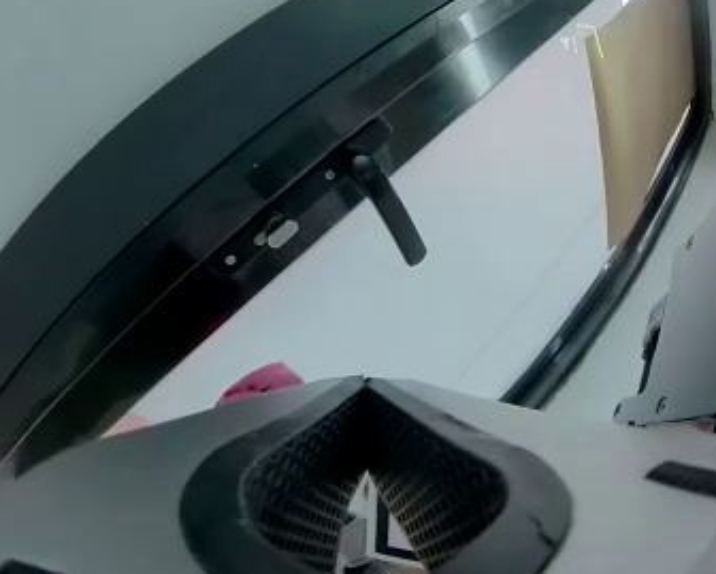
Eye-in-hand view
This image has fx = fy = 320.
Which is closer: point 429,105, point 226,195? point 226,195
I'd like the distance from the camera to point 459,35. 229mm
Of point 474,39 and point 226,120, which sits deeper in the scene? point 474,39
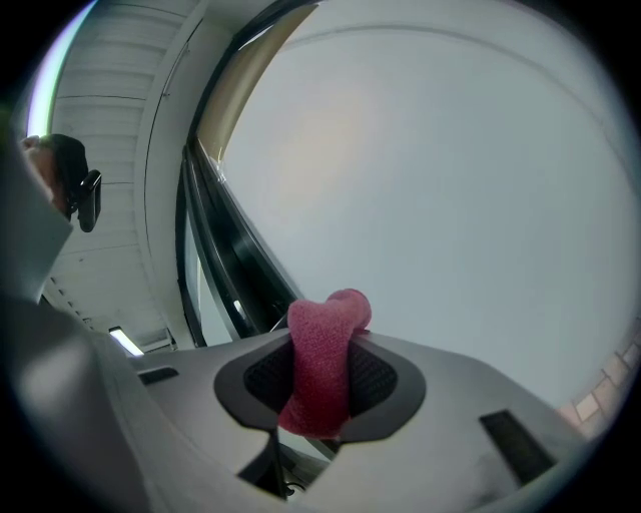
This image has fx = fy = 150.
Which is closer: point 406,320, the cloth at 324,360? the cloth at 324,360
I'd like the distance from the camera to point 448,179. 120mm
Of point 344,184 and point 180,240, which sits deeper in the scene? point 180,240
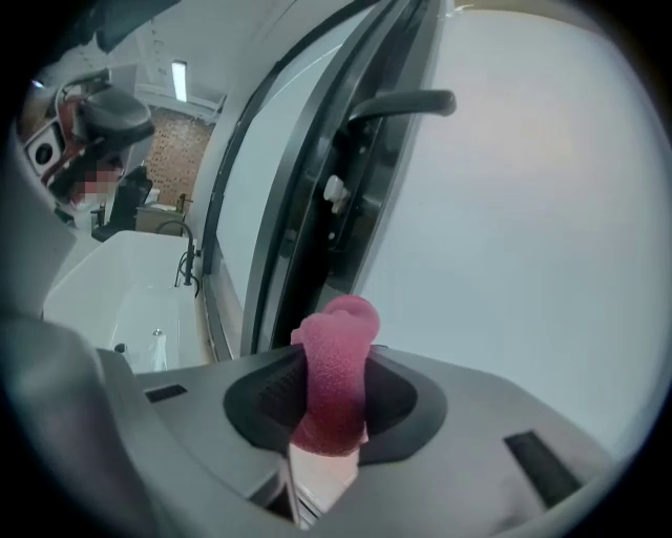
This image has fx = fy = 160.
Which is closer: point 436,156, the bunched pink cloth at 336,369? the bunched pink cloth at 336,369
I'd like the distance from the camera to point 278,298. 222mm
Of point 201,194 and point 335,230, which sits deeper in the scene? point 201,194
